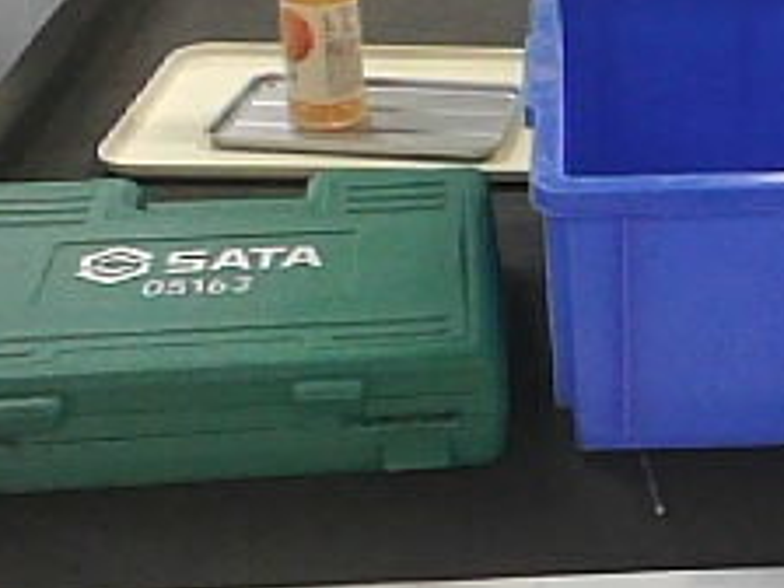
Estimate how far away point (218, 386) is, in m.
0.92
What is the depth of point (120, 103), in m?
1.44
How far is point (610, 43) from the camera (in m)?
1.20
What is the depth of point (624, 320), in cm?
93.0
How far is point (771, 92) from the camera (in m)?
1.22
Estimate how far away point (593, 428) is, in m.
0.96
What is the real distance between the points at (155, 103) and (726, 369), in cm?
67.5
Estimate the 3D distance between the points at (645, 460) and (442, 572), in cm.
12.7
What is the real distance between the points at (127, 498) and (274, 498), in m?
0.08
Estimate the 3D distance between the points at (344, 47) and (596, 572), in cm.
56.1
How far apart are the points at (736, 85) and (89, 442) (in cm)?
51.6
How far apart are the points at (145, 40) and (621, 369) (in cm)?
81.6
